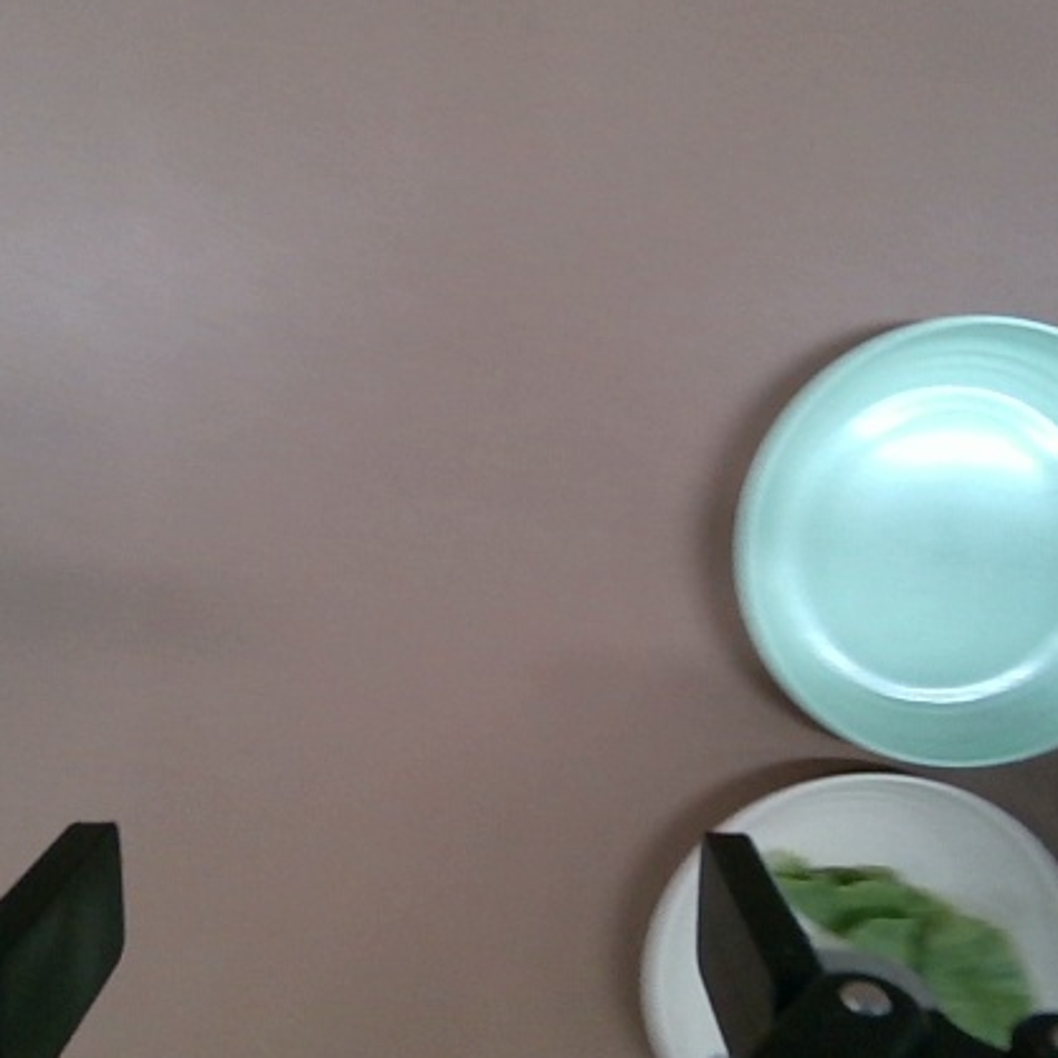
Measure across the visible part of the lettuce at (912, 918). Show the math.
True span ≈ 3.9 cm
Edge pixels: (883, 960), (931, 892)
Span in the image = √((931 - 883)² + (960 - 892)²) = 83 px
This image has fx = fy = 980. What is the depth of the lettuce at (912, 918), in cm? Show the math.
Distance = focal length · true span / span in the image = 980 · 3.9 / 83 = 46.0 cm
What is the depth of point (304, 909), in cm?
47.6
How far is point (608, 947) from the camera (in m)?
0.47
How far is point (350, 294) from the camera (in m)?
0.44
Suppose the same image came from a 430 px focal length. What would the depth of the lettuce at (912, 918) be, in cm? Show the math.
Distance = focal length · true span / span in the image = 430 · 3.9 / 83 = 20.2 cm
